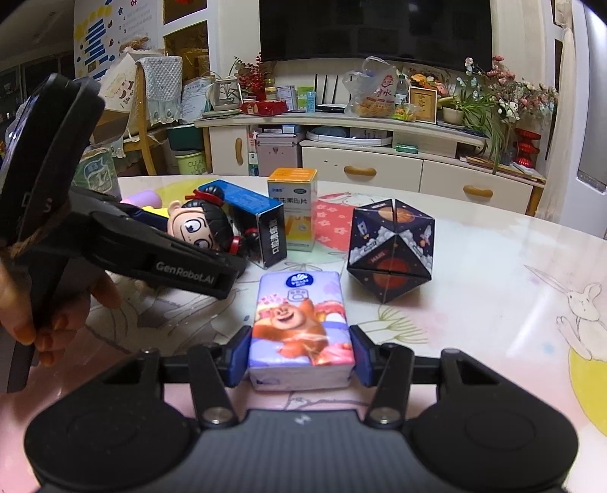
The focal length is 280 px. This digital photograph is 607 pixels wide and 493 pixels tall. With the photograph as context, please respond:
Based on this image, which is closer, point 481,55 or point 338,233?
point 338,233

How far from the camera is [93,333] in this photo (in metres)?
0.157

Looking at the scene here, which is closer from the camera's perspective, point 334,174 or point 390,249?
point 390,249

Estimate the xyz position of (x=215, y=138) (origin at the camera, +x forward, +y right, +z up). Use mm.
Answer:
(1279, -447, 642)

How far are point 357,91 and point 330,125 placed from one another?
7.60 inches

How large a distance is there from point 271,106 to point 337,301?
3.958 feet

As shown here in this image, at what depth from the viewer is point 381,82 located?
3.010ft

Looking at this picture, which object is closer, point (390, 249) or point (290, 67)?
point (390, 249)

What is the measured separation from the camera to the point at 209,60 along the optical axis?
126.9cm

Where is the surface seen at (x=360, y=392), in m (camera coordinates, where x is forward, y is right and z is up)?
(0.122, 0.027, -0.059)

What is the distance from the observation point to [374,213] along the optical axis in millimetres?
167

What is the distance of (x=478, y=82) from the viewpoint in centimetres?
87.7

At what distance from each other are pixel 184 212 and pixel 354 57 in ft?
4.376

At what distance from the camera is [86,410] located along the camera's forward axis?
46mm

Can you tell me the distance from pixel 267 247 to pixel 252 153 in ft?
3.910

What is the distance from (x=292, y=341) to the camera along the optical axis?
0.116 metres

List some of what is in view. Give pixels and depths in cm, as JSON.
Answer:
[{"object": "large dark television", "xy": [374, 28], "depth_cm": 93.2}]

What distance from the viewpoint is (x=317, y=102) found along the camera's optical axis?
50.25 inches
